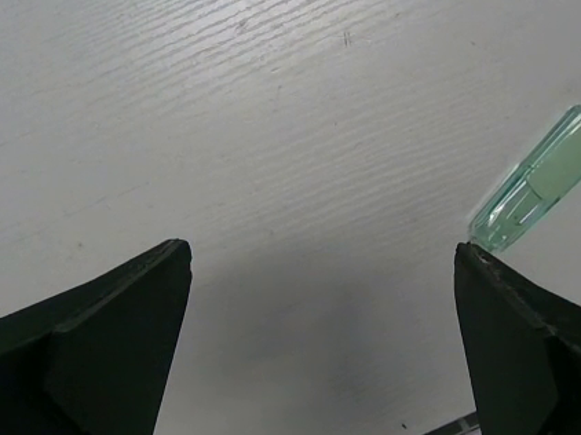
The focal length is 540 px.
Relative to the camera, the spot at (510, 11) sits at a depth of 9.6 in.
The estimated depth of the spot at (543, 384) from the camera is 3.2 in.
The distance between the lens and the spot at (365, 402) is 11.1 in.
The camera sees the spot at (350, 419) at a depth of 11.2 in.
